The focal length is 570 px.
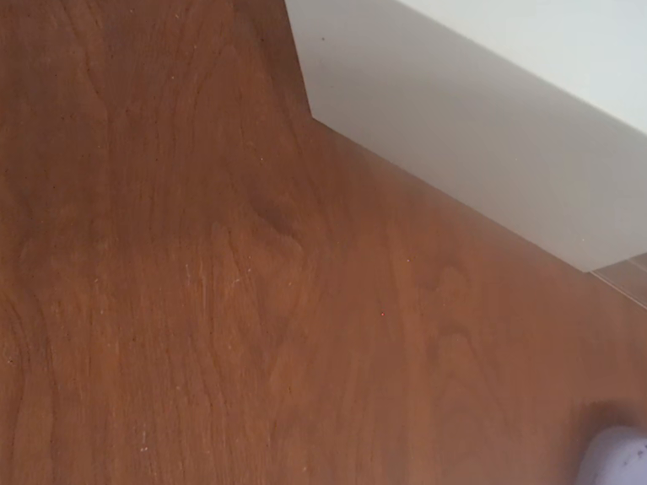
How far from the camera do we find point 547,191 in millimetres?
227

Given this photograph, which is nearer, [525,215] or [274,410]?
[525,215]

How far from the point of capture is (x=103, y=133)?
32.2 cm

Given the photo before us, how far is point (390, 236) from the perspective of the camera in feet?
0.988

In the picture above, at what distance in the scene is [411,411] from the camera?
289 millimetres

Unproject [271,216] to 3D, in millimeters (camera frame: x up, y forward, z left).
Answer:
(13, 307, 27)

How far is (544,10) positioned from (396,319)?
17.0cm

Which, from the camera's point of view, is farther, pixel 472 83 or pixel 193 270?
pixel 193 270

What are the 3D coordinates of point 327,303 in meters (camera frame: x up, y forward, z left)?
(-0.030, 0.299, -0.003)

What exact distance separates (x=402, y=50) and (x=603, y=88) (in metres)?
0.066

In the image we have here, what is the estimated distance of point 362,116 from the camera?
0.270m

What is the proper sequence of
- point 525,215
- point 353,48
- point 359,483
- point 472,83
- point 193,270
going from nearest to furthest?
point 472,83 → point 353,48 → point 525,215 → point 359,483 → point 193,270

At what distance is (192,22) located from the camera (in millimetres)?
326

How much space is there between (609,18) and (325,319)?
0.621 ft

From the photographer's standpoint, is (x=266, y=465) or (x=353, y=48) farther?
(x=266, y=465)

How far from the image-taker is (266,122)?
1.033ft

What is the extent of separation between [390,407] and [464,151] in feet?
0.424

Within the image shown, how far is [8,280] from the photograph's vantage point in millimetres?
315

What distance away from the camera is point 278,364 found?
29.7cm

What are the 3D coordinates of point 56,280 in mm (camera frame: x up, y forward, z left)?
(-19, 313, 140)

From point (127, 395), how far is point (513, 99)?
0.768ft

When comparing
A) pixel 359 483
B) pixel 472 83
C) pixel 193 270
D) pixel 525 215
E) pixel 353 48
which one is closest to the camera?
pixel 472 83
